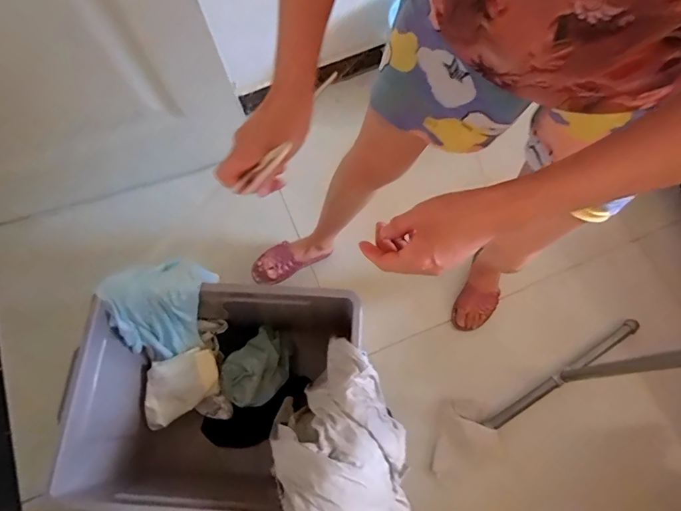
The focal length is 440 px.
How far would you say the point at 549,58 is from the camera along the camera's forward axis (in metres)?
0.367

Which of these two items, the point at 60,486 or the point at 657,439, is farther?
the point at 657,439

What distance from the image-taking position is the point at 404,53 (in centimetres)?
53.9

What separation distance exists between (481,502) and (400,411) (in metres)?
0.490

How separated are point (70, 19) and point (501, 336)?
1.185m

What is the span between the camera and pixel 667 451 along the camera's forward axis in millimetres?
1173

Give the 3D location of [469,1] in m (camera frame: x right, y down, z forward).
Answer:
(0.115, -0.227, 0.390)

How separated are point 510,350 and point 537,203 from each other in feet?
2.603

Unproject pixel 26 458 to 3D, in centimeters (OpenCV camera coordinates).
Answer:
(-66.6, 42.9, 92.5)

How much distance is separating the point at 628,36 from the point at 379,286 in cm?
83.5

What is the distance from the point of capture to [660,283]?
41.62 inches

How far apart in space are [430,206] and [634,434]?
1242 millimetres

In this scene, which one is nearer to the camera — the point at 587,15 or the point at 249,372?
the point at 587,15

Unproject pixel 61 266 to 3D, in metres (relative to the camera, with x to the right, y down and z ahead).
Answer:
(-0.751, 0.030, 1.174)

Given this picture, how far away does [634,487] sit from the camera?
1153mm

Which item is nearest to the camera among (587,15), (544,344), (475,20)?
(587,15)

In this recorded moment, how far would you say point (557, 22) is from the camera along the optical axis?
33.8 centimetres

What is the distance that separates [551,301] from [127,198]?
113.0 centimetres

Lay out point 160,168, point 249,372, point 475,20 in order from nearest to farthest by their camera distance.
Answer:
point 475,20
point 249,372
point 160,168

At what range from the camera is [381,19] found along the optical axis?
3.984 ft

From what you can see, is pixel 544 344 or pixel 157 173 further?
pixel 157 173

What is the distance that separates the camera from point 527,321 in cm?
105.7

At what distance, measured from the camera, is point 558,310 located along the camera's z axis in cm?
106.6
